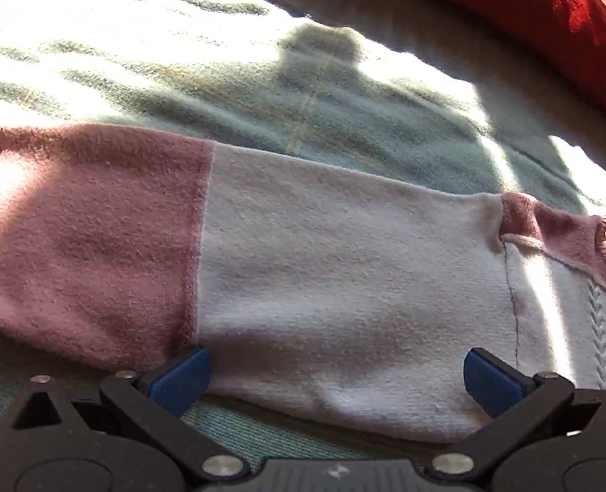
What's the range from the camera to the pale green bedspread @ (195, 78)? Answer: 219 millimeters
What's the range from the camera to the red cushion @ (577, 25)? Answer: 351 millimeters
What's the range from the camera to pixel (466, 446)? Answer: 63 millimeters
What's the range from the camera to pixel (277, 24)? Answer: 275 millimeters
